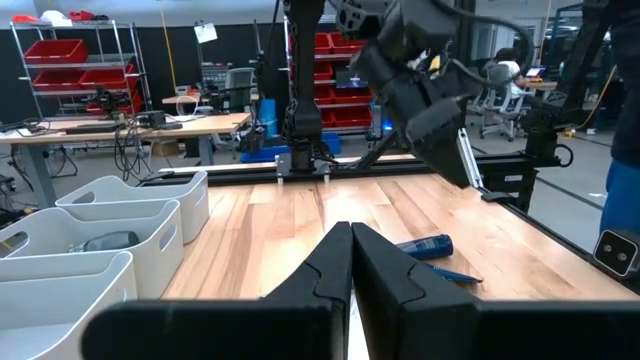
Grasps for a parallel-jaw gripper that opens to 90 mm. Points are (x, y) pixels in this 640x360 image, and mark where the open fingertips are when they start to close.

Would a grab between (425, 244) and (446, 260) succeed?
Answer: Yes

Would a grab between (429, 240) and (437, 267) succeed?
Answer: Yes

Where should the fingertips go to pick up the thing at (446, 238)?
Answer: [[404, 246], [419, 265]]

